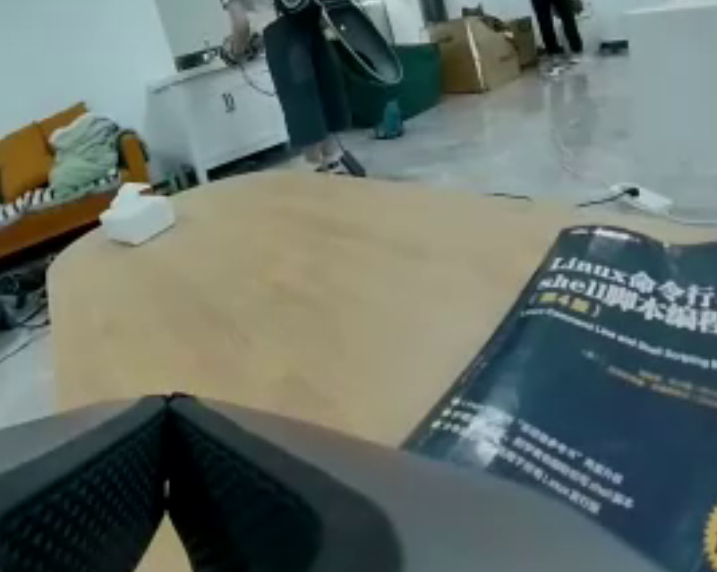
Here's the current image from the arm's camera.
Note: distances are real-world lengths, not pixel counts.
Q: Kindly provide the distance between the point at (337, 119) and the point at (511, 76). Roughly is fine.
A: 9 feet
Q: Determine the additional camera distance of the point at (506, 124) over the point at (22, 146). Roughly is fine.
A: 3 feet
Q: Depth-wise, how much farther is the point at (205, 151) than the point at (288, 371)? Roughly is fine.
A: 6 feet
